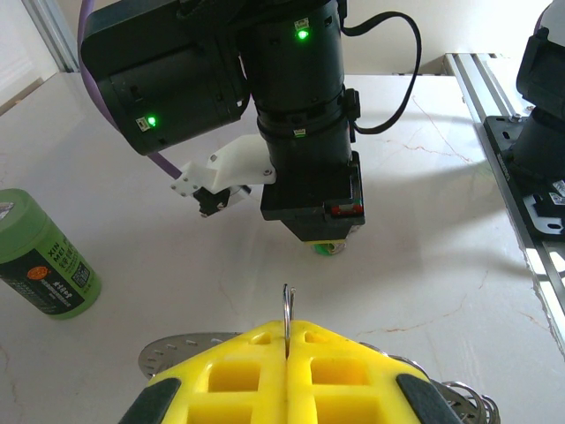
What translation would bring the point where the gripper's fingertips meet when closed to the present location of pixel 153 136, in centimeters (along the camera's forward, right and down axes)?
(8.1, -6.7, -7.3)

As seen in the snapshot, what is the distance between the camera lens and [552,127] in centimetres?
31.9

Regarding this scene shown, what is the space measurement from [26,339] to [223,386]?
0.295 meters

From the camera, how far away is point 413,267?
0.305 metres

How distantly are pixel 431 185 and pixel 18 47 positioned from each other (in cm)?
72.3

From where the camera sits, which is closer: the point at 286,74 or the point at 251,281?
the point at 286,74

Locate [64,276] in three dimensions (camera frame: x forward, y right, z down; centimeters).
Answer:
(26.6, -16.9, 5.0)

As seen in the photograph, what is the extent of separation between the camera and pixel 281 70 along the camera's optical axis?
0.178 metres

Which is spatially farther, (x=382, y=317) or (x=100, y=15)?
(x=382, y=317)

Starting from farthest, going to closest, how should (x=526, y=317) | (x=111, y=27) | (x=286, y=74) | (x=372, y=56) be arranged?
1. (x=372, y=56)
2. (x=526, y=317)
3. (x=286, y=74)
4. (x=111, y=27)

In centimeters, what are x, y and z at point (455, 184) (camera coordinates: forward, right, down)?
(37.3, 18.6, -2.9)

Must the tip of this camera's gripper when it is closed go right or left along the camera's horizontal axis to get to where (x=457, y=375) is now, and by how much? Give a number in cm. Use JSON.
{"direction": "right", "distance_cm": 12.1}

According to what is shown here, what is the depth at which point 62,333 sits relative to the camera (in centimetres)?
28.3

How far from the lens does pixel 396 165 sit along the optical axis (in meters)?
0.400

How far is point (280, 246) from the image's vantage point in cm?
33.1

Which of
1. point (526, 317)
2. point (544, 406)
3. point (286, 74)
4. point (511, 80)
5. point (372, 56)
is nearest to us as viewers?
point (286, 74)

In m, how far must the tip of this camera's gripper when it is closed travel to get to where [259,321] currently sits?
0.194

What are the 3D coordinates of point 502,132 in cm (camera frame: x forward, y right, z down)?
(42.0, 26.8, -9.6)

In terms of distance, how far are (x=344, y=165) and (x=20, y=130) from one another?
52.3 centimetres

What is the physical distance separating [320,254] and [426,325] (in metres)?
0.106

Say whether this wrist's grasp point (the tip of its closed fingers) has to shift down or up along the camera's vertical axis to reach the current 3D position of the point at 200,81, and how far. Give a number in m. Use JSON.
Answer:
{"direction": "up", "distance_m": 0.097}

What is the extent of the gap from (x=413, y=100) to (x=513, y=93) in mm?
144

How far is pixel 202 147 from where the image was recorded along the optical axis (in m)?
0.452

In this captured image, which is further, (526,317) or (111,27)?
(526,317)

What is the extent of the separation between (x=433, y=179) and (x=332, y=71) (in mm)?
242

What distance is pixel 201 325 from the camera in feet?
0.917

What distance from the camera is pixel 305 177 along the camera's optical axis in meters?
0.233
